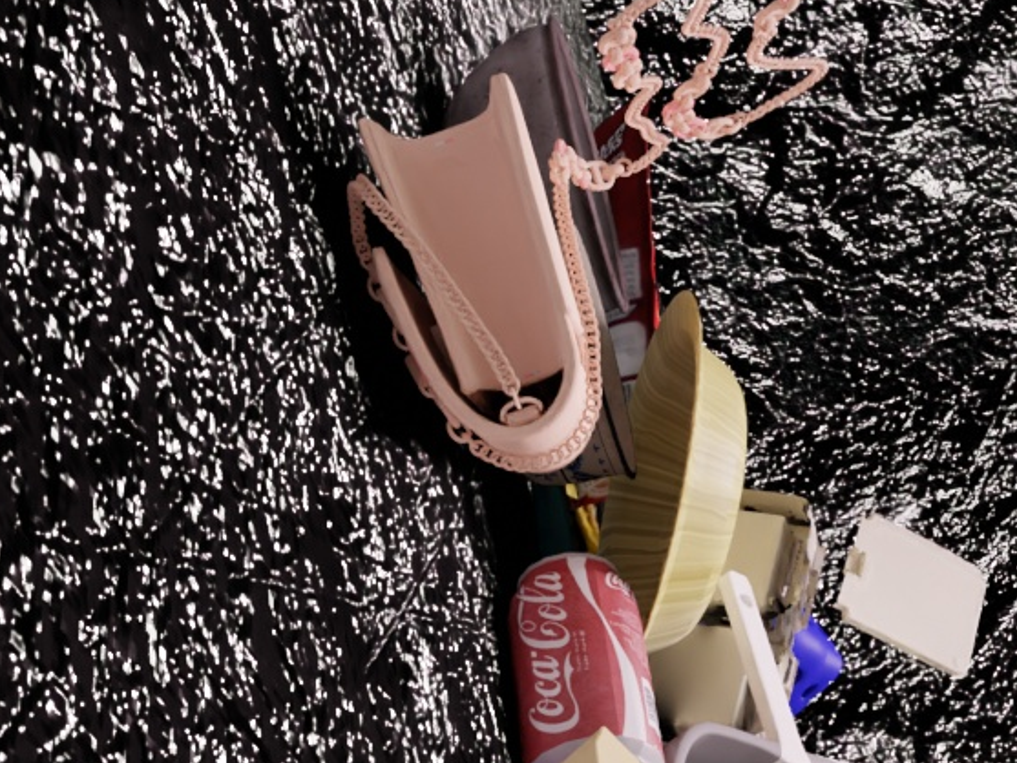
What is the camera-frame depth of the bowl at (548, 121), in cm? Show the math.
Opposite edges: (447, 109), (623, 309)
Actual size parallel to the image plane ≈ 13.2 cm
Size in pixels = √((623 − 447)² + (309 − 109)²) = 266 px
Focal length ≈ 1680 px
Depth = focal length × actual size / size in pixels = 1680 × 13.2 / 266 = 83.4 cm
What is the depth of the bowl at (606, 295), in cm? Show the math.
Opposite edges: (606, 223), (548, 484)
Actual size parallel to the image plane ≈ 11.7 cm
Size in pixels = √((606 − 548)² + (484 − 223)²) = 267 px
Depth = focal length × actual size / size in pixels = 1680 × 11.7 / 267 = 73.6 cm
